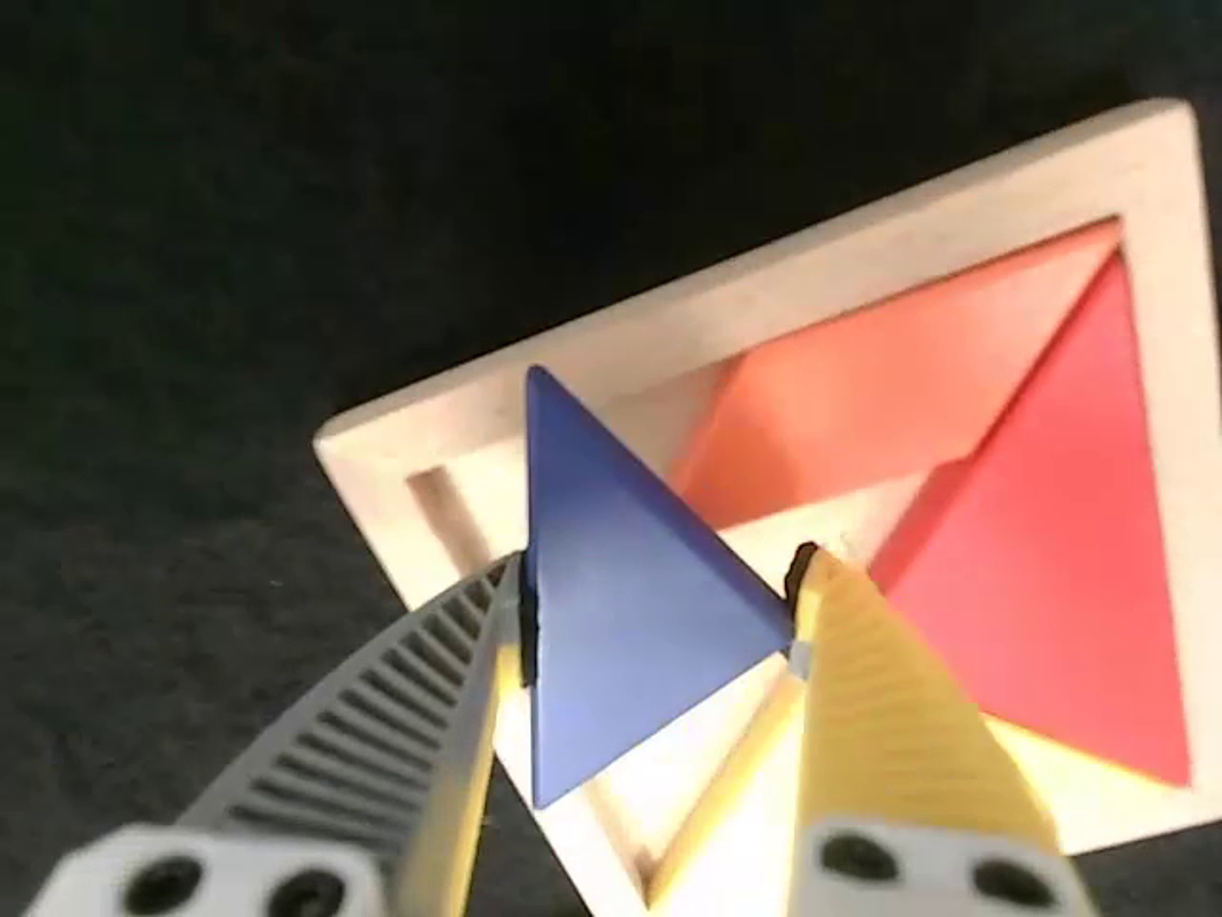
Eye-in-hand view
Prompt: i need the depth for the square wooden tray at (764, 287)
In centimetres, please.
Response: 11

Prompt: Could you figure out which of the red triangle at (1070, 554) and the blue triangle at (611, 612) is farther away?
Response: red triangle

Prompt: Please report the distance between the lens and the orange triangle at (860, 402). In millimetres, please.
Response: 120

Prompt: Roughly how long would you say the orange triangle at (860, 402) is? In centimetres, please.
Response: 5

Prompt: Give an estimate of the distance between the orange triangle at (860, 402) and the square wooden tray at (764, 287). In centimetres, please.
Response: 2

